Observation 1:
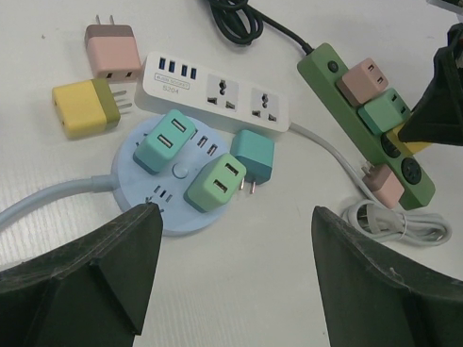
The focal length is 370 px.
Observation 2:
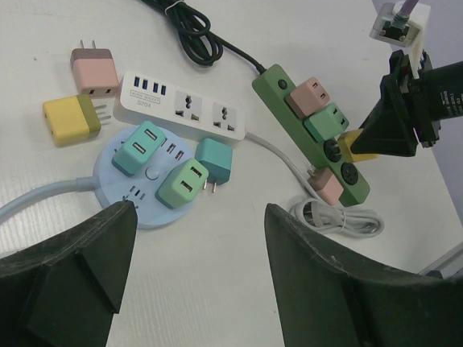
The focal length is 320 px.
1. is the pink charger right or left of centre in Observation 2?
left
